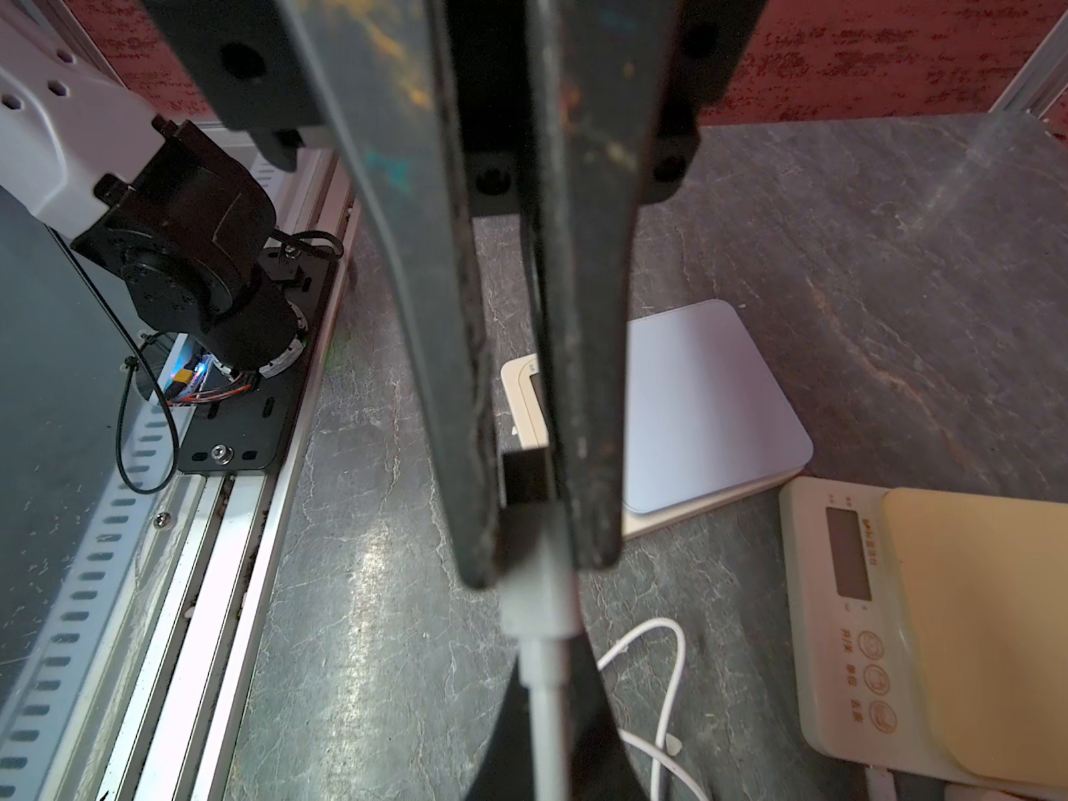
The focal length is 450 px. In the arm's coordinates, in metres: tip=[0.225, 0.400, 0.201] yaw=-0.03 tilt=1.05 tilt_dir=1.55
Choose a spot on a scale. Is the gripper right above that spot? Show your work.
Scale: at (992, 663)
Spot straight below the gripper: (545, 649)
Error right in the picture ≈ 0.219 m
Error up in the picture ≈ 0.011 m, after correcting for the viewing angle (in raw pixels, the point is below the landing spot)
Picture right, in the arm's axes = (cos(yaw), sin(yaw)) = (cos(-0.03), sin(-0.03)) = (1.000, -0.030)
Picture up, in the arm's axes = (-sin(yaw), cos(yaw)) = (0.030, 1.000)
Move = error right · picture right + error up · picture up = 0.219 · (1.000, -0.030) + 0.011 · (0.030, 1.000) = (0.219, 0.004) m
New position = tip + move = (0.225, 0.400) + (0.219, 0.004) = (0.444, 0.404) m
Distance to move = √(0.219² + 0.004²) = 0.219 m
Lined up (within 0.02 m)? 0.219 ≥ 0.02, so no
